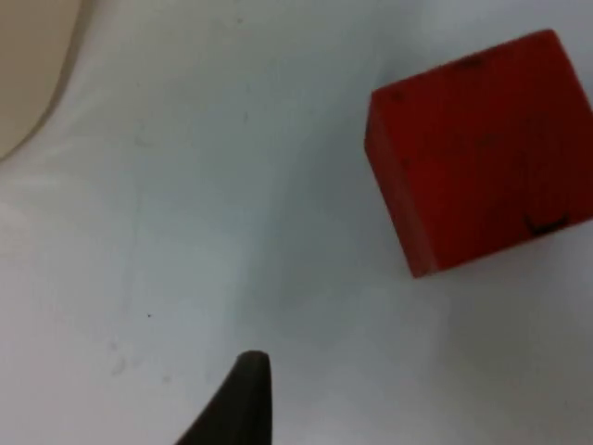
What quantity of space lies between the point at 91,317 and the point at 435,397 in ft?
0.38

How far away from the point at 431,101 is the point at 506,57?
0.84 inches

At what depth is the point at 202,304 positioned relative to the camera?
19.1 cm

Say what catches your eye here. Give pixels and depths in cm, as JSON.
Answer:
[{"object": "block", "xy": [481, 148], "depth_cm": 14.2}]

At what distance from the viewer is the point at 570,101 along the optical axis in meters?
0.14

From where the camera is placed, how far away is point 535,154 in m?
0.14

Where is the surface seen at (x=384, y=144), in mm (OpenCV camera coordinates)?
(24, -26, 153)

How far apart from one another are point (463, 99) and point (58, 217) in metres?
0.14

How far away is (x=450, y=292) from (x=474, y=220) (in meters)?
0.05

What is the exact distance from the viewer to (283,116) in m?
0.20

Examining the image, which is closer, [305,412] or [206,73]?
[305,412]

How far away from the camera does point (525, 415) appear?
0.582 feet

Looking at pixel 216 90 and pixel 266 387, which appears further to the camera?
pixel 216 90

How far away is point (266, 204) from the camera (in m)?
0.19

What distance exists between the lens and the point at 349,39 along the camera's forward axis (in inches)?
7.90

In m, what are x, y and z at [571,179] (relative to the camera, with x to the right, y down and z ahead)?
(0.067, -0.014, 0.138)

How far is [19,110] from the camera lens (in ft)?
0.62
